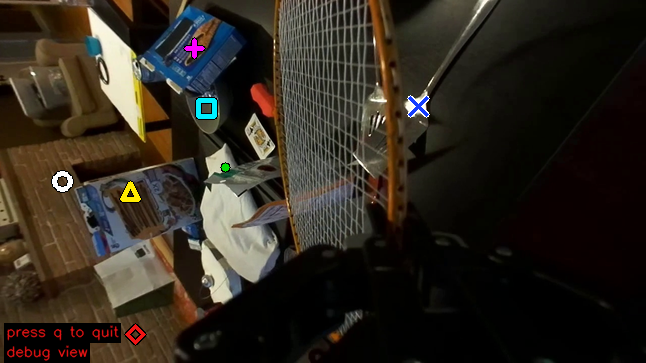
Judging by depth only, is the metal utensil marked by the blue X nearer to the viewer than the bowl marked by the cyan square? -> yes
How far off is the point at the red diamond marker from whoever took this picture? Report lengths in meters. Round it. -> roughly 3.1 m
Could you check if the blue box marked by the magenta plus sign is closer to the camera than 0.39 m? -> no
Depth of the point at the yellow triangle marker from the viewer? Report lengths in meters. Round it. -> roughly 1.0 m
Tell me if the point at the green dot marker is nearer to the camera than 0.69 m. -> no
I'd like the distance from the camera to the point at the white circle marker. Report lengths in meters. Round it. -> roughly 3.9 m
